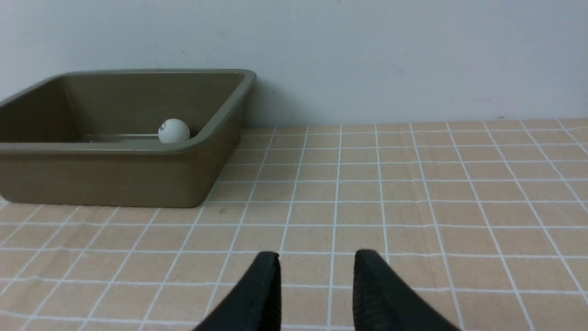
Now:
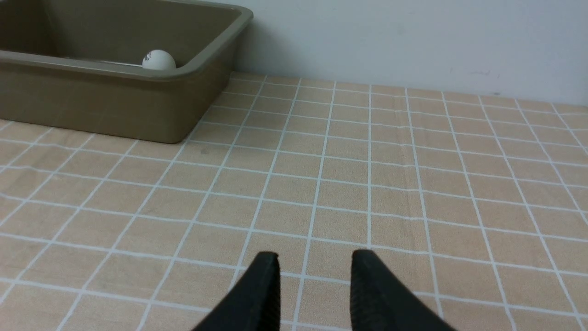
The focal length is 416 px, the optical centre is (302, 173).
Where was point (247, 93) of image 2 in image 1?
[258, 148]
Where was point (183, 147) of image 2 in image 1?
[203, 209]
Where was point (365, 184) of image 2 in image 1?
[380, 224]
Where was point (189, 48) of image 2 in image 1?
[199, 113]
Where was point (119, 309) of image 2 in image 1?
out of view
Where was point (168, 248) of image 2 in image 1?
[196, 312]
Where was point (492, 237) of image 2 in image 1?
[513, 265]
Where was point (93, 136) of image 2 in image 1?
[117, 209]
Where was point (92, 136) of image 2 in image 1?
[117, 209]
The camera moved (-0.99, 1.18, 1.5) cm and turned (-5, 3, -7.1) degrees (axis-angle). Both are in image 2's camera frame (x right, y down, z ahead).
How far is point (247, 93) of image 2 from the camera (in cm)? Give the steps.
Match in image 1: (258, 148)
Lens distortion: small
Without the rotation = (258, 148) rotated by (5, -3, 7.1) degrees = (241, 104)
Shift in y = 104 − 93 = 11 px
Pixels from centre = 104 − 173 = -69 px
Depth = (focal length × move down − pixels from centre × move ahead) / shift = (416 × 1.18 − (-69) × 1.5) / 11 = (490.88 − (-103.5)) / 11 = 594.38 / 11 = 54.0 cm
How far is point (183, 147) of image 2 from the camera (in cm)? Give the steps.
Match in image 1: (203, 209)
Lens distortion: small
Without the rotation = (203, 209) rotated by (5, -3, 7.1) degrees = (178, 159)
Shift in y = 159 − 147 = 12 px
Pixels from centre = 159 − 173 = -14 px
Depth = (focal length × move down − pixels from centre × move ahead) / shift = (416 × 1.18 − (-14) × 1.5) / 12 = (490.88 − (-21)) / 12 = 511.88 / 12 = 42.7 cm
